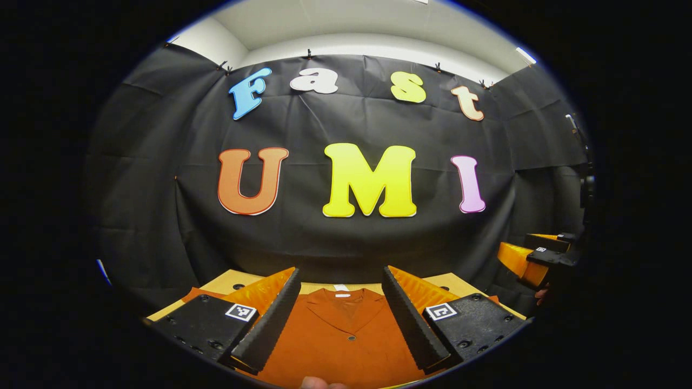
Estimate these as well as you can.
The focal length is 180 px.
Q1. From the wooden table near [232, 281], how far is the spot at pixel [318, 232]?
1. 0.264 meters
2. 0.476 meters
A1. 2

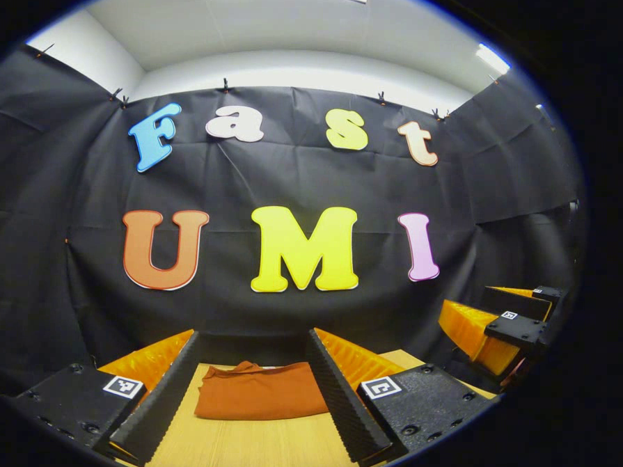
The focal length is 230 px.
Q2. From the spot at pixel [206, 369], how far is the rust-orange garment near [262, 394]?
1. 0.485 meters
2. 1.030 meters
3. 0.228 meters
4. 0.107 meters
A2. 3

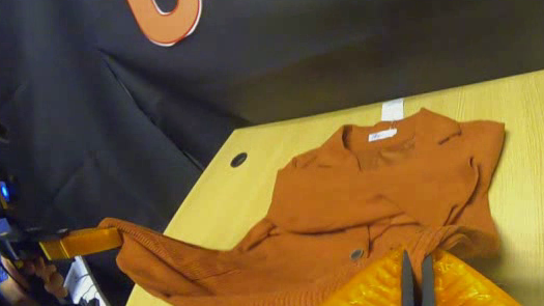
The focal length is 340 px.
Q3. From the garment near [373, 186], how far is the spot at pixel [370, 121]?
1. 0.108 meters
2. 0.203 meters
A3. 2

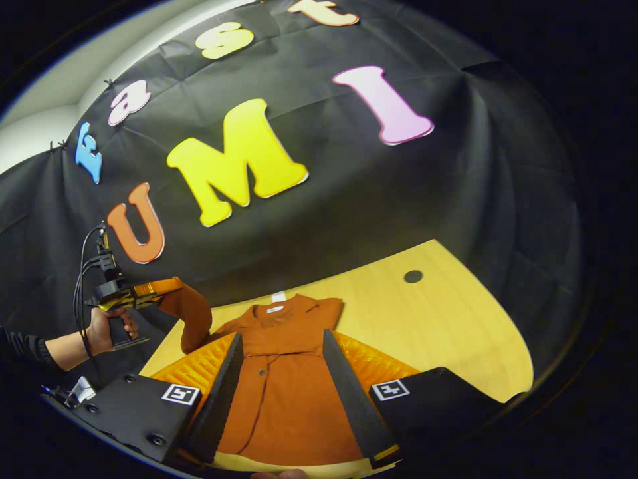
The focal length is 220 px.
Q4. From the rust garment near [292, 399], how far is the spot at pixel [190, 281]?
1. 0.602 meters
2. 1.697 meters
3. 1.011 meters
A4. 1

